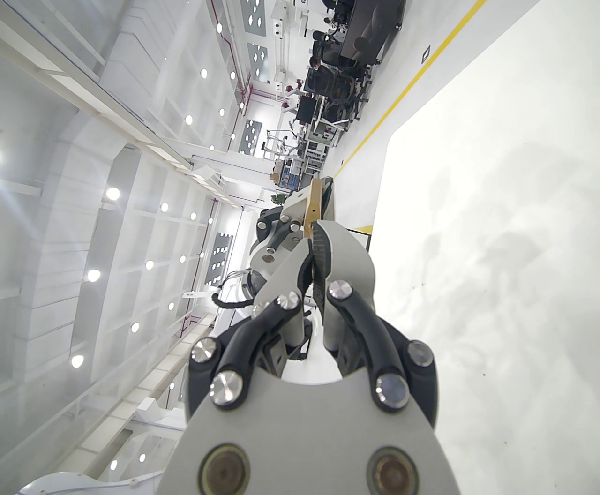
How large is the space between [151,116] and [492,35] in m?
4.161

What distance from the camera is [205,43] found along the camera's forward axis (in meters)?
4.213

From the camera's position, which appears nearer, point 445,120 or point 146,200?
point 445,120

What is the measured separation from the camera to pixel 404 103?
2.215 meters

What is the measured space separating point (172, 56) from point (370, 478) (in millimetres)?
4856

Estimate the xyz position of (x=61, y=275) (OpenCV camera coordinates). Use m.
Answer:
(-3.034, 0.514, 2.566)

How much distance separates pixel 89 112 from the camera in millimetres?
2376

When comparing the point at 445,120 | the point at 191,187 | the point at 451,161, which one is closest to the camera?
the point at 451,161

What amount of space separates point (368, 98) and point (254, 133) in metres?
3.740

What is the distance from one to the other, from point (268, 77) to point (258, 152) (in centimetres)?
203.7

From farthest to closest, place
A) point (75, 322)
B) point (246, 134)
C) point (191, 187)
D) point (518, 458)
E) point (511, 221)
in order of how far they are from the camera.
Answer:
point (246, 134), point (191, 187), point (75, 322), point (511, 221), point (518, 458)

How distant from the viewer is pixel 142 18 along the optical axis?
2.685 metres

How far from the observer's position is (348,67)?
370.7 centimetres

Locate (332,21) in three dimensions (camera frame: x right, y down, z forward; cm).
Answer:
(40.2, -307.0, 309.8)

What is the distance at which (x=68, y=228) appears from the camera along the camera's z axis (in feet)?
8.331

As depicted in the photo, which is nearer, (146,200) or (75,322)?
(75,322)

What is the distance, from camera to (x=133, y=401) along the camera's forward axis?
12.714 feet

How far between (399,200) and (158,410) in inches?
219.05

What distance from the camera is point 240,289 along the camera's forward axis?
262 mm

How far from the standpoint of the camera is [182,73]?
3903 mm

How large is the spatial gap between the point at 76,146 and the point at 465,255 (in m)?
3.740

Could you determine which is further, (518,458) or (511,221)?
(511,221)

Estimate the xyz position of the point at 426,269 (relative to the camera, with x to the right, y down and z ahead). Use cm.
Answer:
(18.4, 5.1, 33.5)
